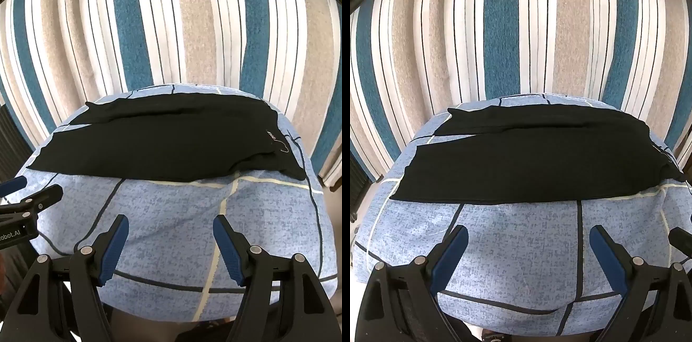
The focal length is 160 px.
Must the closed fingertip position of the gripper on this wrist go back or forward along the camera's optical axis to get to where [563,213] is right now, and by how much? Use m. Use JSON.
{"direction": "forward", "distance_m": 0.054}

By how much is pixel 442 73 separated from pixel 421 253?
613 mm

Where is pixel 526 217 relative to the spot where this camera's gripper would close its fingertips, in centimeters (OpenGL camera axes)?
(0.1, -1.1, -5.3)

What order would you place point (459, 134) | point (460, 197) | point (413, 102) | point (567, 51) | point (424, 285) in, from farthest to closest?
point (413, 102) → point (567, 51) → point (459, 134) → point (460, 197) → point (424, 285)

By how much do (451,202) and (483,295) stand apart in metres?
0.123

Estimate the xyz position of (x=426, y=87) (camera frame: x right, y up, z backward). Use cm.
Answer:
(-41.0, 36.4, -54.4)

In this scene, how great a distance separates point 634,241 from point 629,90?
0.651 m

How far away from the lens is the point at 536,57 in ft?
1.624

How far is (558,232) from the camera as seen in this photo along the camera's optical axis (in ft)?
0.541

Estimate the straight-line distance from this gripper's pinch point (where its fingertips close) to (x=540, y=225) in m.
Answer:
0.051

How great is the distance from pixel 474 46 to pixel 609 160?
1.979ft

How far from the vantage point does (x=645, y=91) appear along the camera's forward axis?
0.485 metres

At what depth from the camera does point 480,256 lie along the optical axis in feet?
0.473

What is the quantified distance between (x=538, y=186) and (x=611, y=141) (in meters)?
0.186

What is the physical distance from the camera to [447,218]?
6.97 inches

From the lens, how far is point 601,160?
240 millimetres

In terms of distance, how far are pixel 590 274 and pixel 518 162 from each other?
181mm

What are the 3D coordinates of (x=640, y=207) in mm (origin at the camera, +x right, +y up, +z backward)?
(162, -48, -172)

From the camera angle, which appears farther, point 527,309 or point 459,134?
point 459,134

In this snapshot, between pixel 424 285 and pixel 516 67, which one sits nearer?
pixel 424 285

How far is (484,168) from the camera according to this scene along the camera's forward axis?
9.43 inches

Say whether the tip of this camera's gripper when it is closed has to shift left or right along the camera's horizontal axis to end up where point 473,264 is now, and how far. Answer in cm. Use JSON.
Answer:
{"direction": "left", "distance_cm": 5.4}

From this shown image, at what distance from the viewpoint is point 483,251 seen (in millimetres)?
149

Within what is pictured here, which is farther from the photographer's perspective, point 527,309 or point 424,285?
point 527,309

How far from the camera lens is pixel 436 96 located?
56.6 cm

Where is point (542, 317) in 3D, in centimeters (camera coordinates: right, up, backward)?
(1.7, -13.1, -10.0)

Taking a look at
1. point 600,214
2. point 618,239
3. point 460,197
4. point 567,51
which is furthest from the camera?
point 567,51
